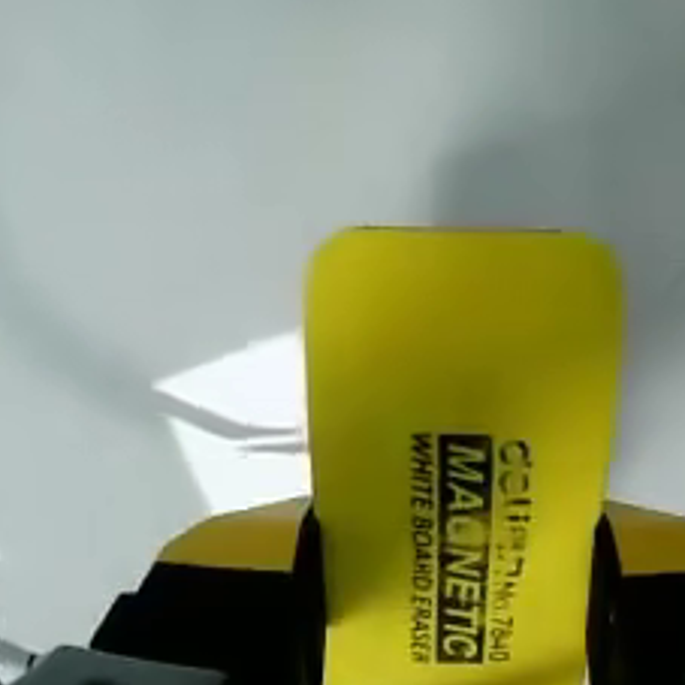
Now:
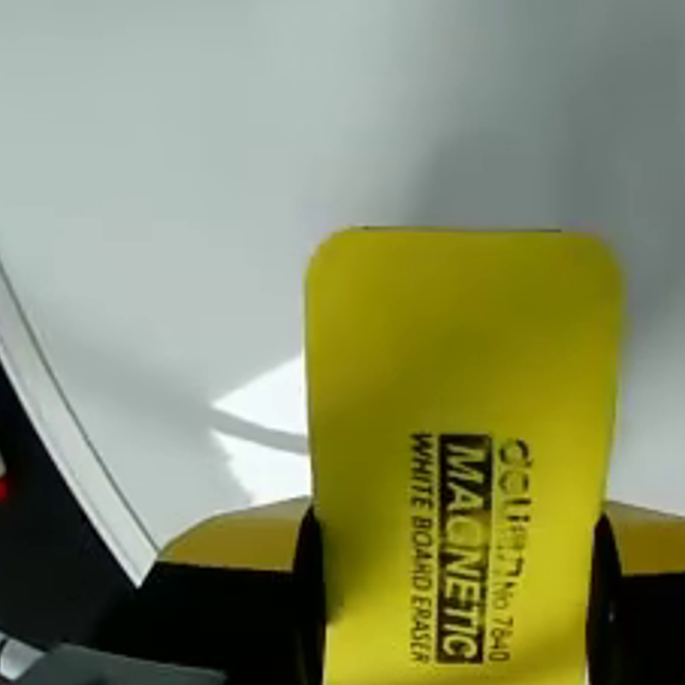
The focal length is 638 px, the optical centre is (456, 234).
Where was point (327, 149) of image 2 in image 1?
[33, 284]
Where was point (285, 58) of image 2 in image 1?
[12, 200]
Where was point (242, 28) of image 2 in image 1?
out of view
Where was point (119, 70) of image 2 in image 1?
out of view
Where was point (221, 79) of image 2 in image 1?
out of view
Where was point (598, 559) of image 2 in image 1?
on the gripper
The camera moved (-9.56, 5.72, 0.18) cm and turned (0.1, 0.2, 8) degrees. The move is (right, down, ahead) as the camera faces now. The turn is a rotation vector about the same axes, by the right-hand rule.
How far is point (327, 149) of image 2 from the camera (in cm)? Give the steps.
In image 1: (33, 284)
Lens distortion: too large to triangulate
Estimated depth ≈ 16.6 cm
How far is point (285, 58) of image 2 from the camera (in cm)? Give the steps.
In image 1: (12, 200)
Lens distortion: too large to triangulate
Estimated depth ≈ 16.5 cm
